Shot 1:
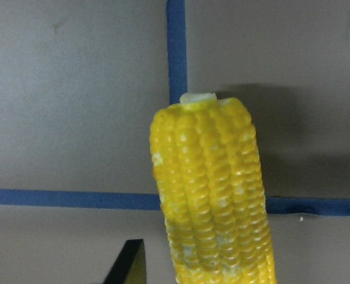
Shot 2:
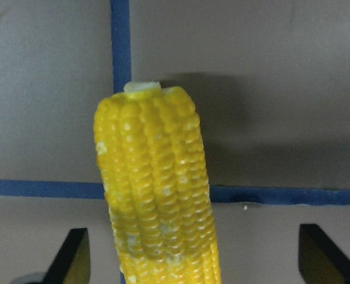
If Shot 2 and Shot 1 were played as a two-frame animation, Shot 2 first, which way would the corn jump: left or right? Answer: right
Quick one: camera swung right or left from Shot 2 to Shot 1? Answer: left
